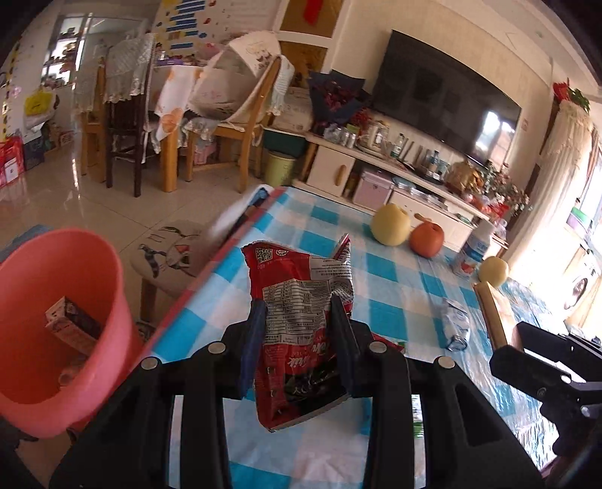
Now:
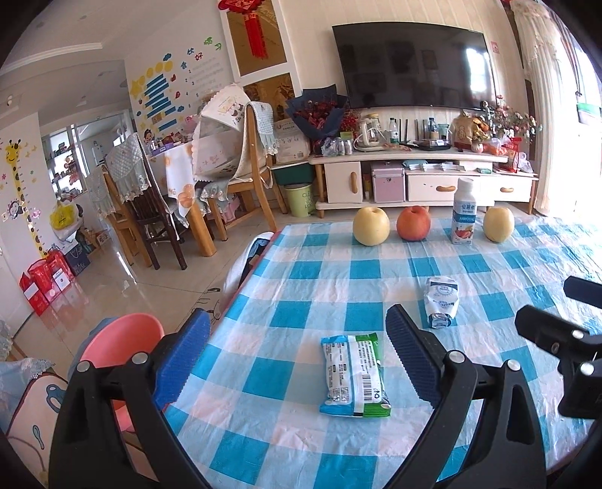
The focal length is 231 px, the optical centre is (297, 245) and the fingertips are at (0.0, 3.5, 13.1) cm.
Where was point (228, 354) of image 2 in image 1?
[214, 331]
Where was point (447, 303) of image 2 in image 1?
[462, 329]
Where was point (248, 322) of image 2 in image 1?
[246, 290]
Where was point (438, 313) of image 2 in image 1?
[458, 336]
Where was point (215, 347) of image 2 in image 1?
[197, 316]
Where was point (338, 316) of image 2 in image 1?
[361, 311]
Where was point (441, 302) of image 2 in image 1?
[458, 326]
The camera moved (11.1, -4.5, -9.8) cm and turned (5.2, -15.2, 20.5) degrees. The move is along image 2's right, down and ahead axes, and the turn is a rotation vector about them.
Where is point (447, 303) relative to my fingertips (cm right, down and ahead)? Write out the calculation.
Match in image 1: (462, 329)
Lens distortion: too large to triangulate
Estimated depth ≈ 26.7 cm
Right of the camera ≈ 21.1 cm
Down from the camera ≈ 8.2 cm
Offset = (right, down, depth) − fingertips = (21.1, 8.2, 26.7) − (0.0, 3.5, 13.1) = (21.1, 4.7, 13.6) cm
Between the fingers? no
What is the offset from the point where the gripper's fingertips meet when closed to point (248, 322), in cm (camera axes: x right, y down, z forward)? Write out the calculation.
Match in image 1: (246, 290)
Lens distortion: small
With the camera's turn undone = (246, 290) rotated by (-5.2, 15.2, -20.5) degrees = (329, 316)
Parallax in x = 329 − 248 = 81 px
Pixels from centre = 329 − 297 = 32 px
Depth = (focal length × move right − pixels from centre × move ahead) ÷ parallax = (231 × 11.1 − 32 × (-9.8)) ÷ 81 = (2564.1 − (-313.6)) ÷ 81 = 2877.7 ÷ 81 = 35.5 cm
Right of the camera ≈ -7.9 cm
Down from the camera ≈ 12.5 cm
Offset = (right, down, depth) − fingertips = (-7.9, 12.5, 35.5) − (0.0, 3.5, 13.1) = (-7.9, 9.0, 22.4) cm
Between the fingers? no
